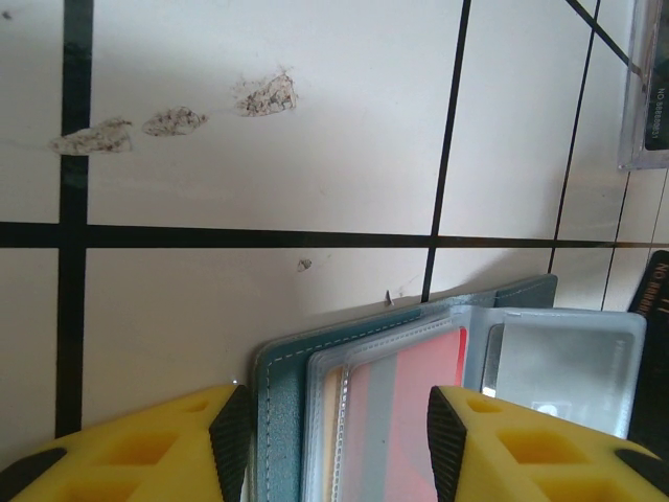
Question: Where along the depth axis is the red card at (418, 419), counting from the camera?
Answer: 5.0 in

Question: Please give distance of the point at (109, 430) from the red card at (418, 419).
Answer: 3.5 in

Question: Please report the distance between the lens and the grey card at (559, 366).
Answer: 5.2 in

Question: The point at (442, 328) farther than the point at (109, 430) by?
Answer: 2.3 in

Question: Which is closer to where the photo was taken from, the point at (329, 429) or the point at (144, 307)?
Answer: the point at (144, 307)

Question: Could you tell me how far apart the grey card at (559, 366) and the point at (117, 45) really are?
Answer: 5.7 in

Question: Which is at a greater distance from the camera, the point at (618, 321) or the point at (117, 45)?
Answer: the point at (618, 321)

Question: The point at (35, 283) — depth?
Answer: 2.6 in

